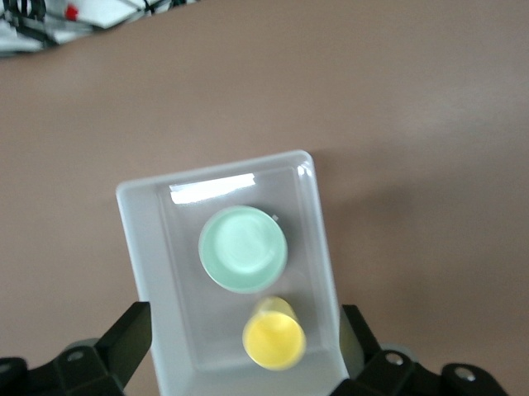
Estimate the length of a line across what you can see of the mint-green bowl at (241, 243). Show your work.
True span ≈ 12.8 cm
Edge pixels: (211, 218), (274, 281)
Apparent span = √((274 - 211)² + (281 - 218)²) = 89 px
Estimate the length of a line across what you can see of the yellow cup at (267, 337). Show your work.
True span ≈ 7.9 cm
Edge pixels: (245, 349), (298, 322)
Apparent span = √((298 - 245)² + (349 - 322)²) = 59 px
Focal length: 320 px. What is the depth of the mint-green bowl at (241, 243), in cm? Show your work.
Distance = focal length × true span / apparent span = 320 × 12.8 / 89 = 46.0 cm
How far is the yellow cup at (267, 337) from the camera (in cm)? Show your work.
Distance = focal length × true span / apparent span = 320 × 7.9 / 59 = 42.8 cm
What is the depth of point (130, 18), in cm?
47.5
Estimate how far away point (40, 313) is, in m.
0.508
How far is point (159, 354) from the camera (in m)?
0.416
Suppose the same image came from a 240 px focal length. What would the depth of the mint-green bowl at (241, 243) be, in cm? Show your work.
Distance = focal length × true span / apparent span = 240 × 12.8 / 89 = 34.5 cm
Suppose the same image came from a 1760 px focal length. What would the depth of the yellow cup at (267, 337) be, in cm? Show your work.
Distance = focal length × true span / apparent span = 1760 × 7.9 / 59 = 235.7 cm
